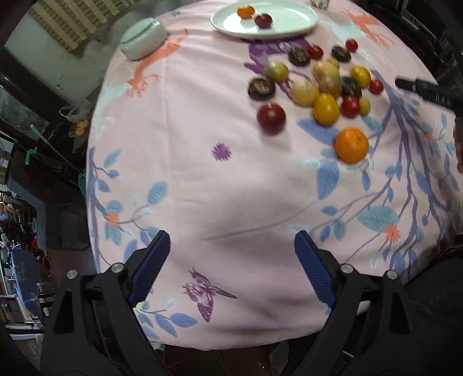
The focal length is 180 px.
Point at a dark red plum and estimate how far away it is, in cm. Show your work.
Position in the image: (271, 118)
Opposite edges: (264, 104), (279, 133)
Span in the image = √((279 - 264)² + (133 - 104)²) = 33 px
Actual span ≈ 4.1 cm
Distance = focal length × actual span / span in the image = 180 × 4.1 / 33 = 22.4 cm
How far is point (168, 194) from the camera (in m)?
0.244
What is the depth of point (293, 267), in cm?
19.2
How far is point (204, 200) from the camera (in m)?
0.232
